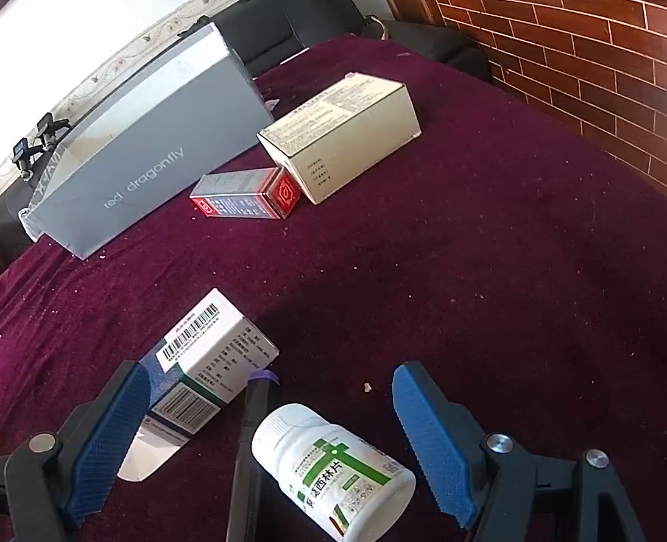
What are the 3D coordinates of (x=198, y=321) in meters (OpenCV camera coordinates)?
(-0.066, 0.025, 0.177)

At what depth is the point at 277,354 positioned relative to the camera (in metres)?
0.185

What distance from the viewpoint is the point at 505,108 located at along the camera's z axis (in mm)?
239

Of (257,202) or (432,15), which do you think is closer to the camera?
(257,202)

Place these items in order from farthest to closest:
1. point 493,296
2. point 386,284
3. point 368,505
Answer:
1. point 386,284
2. point 493,296
3. point 368,505

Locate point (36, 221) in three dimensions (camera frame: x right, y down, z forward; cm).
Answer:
(-32.4, -5.6, 31.8)

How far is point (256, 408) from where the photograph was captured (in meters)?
0.157

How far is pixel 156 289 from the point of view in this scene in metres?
0.277

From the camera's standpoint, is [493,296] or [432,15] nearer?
[493,296]

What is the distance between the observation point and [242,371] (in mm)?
176

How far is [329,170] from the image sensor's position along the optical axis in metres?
0.248

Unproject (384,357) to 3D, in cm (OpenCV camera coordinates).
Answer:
(2.3, 3.8, 16.6)

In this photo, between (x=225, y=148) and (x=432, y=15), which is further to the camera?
(x=432, y=15)

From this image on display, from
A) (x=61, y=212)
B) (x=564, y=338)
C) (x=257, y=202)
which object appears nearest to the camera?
(x=564, y=338)

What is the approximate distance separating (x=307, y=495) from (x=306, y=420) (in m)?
0.030

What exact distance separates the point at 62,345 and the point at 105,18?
1.518m

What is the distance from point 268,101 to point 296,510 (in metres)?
0.433

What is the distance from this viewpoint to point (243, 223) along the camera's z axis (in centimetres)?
28.4

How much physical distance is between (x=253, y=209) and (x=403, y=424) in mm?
205

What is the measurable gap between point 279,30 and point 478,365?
1.424 meters

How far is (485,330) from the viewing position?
153mm

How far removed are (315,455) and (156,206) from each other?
0.343 metres

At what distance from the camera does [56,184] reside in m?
0.384
